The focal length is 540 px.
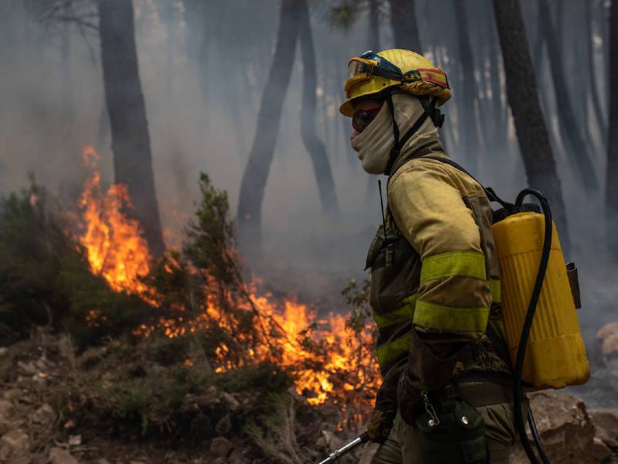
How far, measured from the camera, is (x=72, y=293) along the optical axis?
20.6 feet

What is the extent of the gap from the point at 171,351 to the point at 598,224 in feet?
40.6

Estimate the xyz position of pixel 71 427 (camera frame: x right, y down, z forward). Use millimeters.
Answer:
(-1866, 1532, 4281)

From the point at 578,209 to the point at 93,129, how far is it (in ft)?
53.4

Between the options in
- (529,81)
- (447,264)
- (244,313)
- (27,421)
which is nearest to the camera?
(447,264)

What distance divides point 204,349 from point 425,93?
370cm

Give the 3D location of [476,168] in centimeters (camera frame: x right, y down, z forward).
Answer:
(662, -249, 2156)

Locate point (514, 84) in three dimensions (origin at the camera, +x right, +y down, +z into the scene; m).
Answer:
(2.86, -2.05, 7.58)

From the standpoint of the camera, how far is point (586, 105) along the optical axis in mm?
25797

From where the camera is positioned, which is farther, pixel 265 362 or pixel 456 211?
pixel 265 362

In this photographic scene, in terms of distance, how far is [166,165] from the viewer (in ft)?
56.9

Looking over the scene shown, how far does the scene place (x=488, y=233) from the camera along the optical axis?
6.20ft

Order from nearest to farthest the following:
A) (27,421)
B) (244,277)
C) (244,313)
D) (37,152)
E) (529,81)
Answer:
(27,421) < (244,313) < (529,81) < (244,277) < (37,152)

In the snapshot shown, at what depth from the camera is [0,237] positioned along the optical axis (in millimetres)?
7188

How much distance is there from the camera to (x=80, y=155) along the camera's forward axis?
1517 centimetres

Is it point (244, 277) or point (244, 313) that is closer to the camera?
point (244, 313)

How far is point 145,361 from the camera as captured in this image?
5.29 metres

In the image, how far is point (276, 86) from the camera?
452 inches

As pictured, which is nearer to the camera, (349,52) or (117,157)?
(117,157)

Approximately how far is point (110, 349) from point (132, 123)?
14.6ft

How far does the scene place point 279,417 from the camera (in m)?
4.06

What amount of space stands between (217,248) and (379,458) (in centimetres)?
344

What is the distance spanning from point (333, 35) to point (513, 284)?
36517 millimetres
